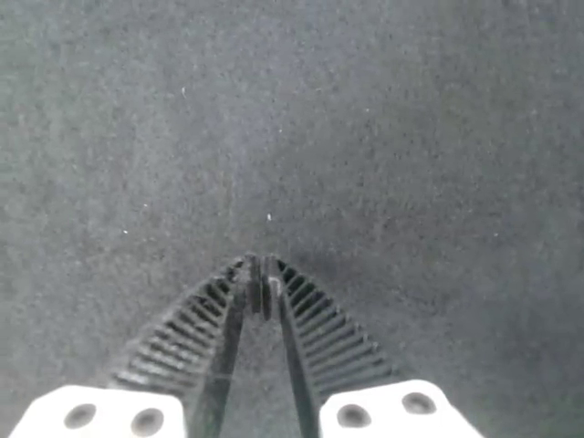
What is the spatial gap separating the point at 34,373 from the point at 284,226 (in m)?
0.102

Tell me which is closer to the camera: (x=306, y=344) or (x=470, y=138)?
(x=306, y=344)

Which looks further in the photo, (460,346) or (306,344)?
(460,346)

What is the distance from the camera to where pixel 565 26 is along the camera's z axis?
0.117m

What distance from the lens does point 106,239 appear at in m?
0.137

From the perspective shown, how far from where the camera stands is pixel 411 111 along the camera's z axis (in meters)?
0.124

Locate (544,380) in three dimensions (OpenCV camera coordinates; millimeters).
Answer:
(80, 52, 129)

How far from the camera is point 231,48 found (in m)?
0.128

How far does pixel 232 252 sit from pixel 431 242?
0.062 m

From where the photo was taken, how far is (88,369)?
0.142 m

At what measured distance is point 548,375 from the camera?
128 mm

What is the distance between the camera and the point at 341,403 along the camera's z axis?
7.3 centimetres

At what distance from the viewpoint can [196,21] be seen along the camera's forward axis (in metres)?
0.128

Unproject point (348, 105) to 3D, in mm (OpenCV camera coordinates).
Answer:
(19, -32, 126)

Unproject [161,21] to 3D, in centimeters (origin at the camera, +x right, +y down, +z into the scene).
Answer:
(-3.9, -5.9, 12.9)

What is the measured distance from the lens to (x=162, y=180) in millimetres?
133

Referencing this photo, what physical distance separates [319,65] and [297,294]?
69 mm

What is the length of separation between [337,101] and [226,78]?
0.114 feet

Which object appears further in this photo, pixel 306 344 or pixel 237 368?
pixel 237 368

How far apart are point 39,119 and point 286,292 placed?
0.099 meters

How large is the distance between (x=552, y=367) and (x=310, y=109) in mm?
109
